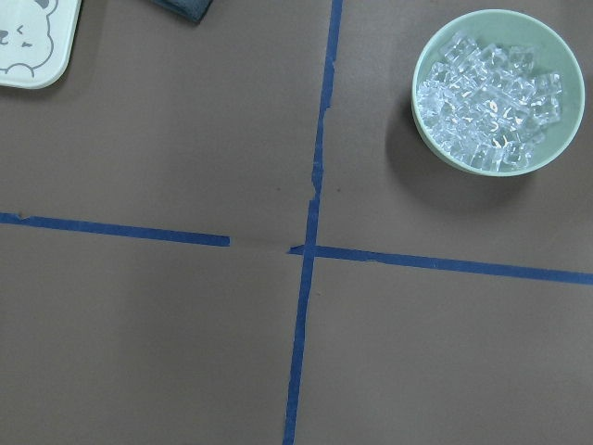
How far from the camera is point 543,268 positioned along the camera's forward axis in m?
0.380

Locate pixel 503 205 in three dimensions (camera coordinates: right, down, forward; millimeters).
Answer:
(185, -14, 386)

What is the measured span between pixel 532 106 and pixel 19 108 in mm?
458

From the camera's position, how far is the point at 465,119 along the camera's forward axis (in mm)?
360

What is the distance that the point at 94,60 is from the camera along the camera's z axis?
40.2 cm

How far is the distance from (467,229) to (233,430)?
0.272 m

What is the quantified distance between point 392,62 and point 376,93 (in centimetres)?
3.3

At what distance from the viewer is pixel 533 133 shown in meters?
0.353

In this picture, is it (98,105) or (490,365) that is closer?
(490,365)

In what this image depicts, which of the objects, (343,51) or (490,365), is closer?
(490,365)

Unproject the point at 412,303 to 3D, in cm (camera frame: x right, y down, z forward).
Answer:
(10.2, 7.3, 37.9)

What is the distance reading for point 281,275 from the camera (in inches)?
15.07

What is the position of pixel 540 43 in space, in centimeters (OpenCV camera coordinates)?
(20.1, -14.7, 35.3)

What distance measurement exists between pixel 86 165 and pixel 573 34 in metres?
0.468

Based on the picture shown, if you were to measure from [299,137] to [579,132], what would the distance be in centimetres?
25.6

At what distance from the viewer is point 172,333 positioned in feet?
1.246

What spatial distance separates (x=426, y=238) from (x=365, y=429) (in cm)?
17.5

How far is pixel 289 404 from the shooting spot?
0.373 m

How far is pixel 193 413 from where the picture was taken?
374mm

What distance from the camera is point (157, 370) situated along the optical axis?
0.377m
